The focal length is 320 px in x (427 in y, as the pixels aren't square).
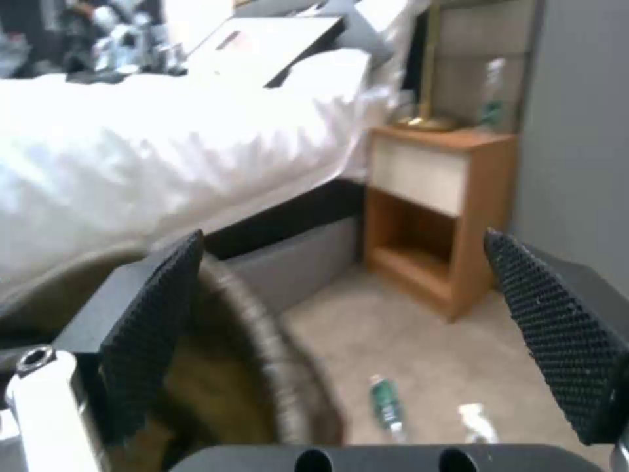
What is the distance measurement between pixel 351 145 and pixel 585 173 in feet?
2.278

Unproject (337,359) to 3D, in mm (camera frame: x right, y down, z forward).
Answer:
(63, 262, 915)

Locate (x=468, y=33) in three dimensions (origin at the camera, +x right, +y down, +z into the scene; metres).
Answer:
(0.546, -0.546, 1.127)

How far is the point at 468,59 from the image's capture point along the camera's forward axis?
45.19 inches

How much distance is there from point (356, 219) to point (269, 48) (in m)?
0.568

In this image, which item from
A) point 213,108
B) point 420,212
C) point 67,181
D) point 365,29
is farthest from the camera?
point 420,212

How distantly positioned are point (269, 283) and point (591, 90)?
1018mm

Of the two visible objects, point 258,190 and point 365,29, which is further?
point 365,29

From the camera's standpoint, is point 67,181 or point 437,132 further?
point 437,132

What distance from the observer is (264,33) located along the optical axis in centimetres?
127.6

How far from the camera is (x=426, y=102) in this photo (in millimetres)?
1125

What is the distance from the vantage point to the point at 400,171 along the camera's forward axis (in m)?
1.066

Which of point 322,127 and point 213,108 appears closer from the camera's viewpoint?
point 213,108

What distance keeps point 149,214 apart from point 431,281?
905 mm

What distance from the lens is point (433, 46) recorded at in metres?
1.066

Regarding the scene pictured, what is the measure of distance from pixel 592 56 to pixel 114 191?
124.9 centimetres

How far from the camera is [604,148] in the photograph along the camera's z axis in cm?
88.9

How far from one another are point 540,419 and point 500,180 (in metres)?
0.544

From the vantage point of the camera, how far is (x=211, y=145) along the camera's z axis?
77.4 centimetres

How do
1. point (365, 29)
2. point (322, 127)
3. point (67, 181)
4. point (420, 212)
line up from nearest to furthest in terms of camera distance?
point (67, 181) → point (322, 127) → point (365, 29) → point (420, 212)

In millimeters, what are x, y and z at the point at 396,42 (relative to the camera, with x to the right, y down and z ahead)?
(301, -545, 1180)

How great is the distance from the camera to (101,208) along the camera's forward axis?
26.43 inches

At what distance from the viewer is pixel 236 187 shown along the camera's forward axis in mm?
833
